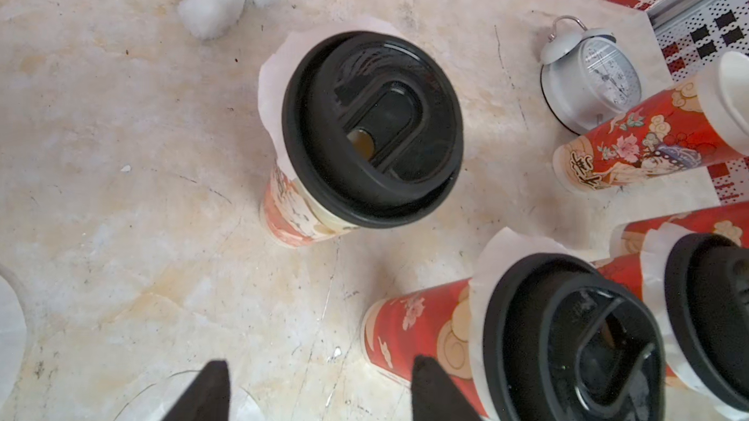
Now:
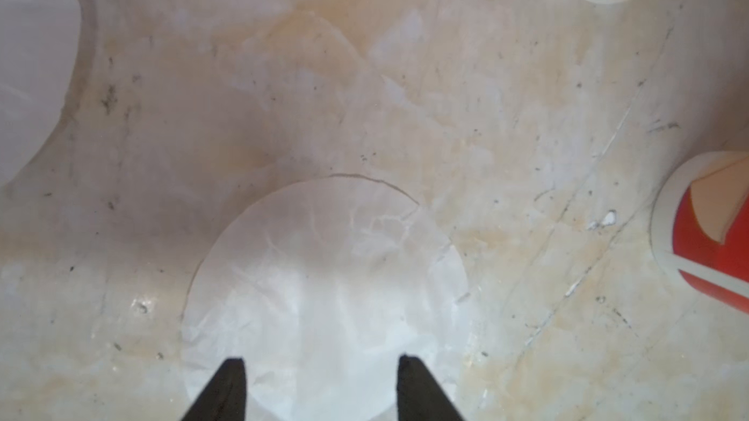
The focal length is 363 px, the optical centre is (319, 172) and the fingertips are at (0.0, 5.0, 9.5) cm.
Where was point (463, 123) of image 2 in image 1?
[242, 324]
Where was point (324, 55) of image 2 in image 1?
[160, 312]
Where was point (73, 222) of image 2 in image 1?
out of view
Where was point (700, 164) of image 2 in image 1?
[376, 308]
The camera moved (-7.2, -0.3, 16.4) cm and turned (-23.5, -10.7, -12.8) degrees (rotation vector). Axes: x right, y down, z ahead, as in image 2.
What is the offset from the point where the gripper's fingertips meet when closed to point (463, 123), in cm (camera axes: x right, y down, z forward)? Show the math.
In image 1: (242, 324)
Lens distortion: small
Corrected for the turn = (242, 324) rotated by (23.5, 10.7, 12.8) degrees = (301, 155)
Shift in x = 301 - 463 = -162 px
Pixels from centre = 301 - 319 = -18 px
Depth = (focal length · move right - pixels from centre · move ahead) / shift = (363 · (-7.2) - (-18) · 16.4) / (-162) = (-2613.6 - (-295.2)) / (-162) = -2318.4 / (-162) = 14.3 cm
Right of the camera = (x - centre x) · depth / focal length = (463 - 319) · 14.3 / 363 = 5.7 cm
Down from the camera = (y - centre y) · depth / focal length = (123 - 172) · 14.3 / 363 = -1.9 cm
From the fingertips = (right, down, depth) - fingertips = (5.7, -1.9, 14.3) - (0.0, 5.0, 9.5) = (5.7, -6.9, 4.8) cm
If I closed now, would that point be between the fingertips? no
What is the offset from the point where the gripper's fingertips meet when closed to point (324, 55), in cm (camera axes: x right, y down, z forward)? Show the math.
In image 1: (160, 312)
Lens distortion: small
Corrected for the turn = (160, 312) rotated by (23.5, 10.7, 12.8) degrees = (233, 127)
Shift in x = 233 - 324 = -91 px
Pixels from centre = 233 - 319 = -86 px
Depth = (focal length · move right - pixels from centre · move ahead) / shift = (363 · (-7.2) - (-86) · 16.4) / (-91) = (-2613.6 - (-1410.4)) / (-91) = -1203.2 / (-91) = 13.2 cm
Right of the camera ≈ 0.2 cm
Down from the camera ≈ -4.0 cm
From the fingertips = (right, down, depth) - fingertips = (0.2, -4.0, 13.2) - (0.0, 5.0, 9.5) = (0.2, -9.0, 3.7) cm
If I closed now, would that point be between the fingertips? no
